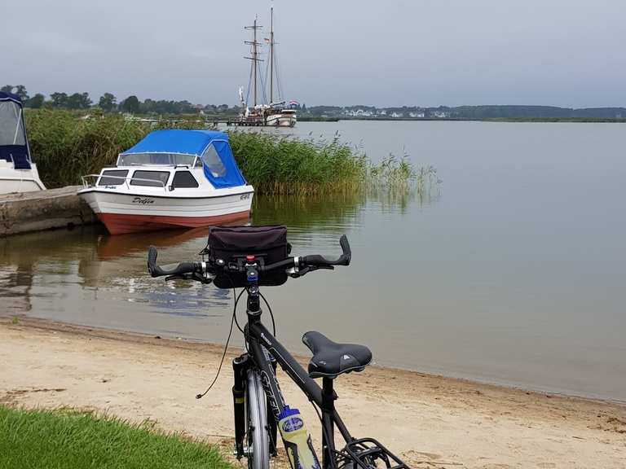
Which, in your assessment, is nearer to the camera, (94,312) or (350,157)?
(94,312)

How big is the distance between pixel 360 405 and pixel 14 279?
1055cm

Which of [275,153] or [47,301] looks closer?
[47,301]

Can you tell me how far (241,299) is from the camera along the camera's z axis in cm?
1464

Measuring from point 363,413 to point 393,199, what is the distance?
25.5 meters

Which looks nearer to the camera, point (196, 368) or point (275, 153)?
point (196, 368)

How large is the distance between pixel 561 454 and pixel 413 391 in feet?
7.66

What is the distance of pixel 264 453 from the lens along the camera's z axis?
4.27m

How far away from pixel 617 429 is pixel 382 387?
2.38m

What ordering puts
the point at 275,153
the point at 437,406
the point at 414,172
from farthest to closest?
the point at 414,172, the point at 275,153, the point at 437,406

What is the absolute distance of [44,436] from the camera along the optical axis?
5.24m

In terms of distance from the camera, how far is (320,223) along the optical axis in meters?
25.9

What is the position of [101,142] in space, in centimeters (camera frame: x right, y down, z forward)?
(-721, -312, 2827)

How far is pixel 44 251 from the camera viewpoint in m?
20.1

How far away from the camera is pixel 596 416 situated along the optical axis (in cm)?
860

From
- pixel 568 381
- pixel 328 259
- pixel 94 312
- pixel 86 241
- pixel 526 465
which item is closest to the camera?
pixel 328 259

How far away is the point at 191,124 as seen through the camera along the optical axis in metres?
32.8

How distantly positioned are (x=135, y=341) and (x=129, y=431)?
18.0ft

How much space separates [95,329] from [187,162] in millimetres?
12270

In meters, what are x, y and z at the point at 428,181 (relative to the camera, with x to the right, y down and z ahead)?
(5.63, -2.57, 40.53)

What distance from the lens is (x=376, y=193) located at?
1323 inches

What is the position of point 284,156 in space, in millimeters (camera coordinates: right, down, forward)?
(-1047, -2817, 30031)

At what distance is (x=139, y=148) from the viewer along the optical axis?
78.7ft
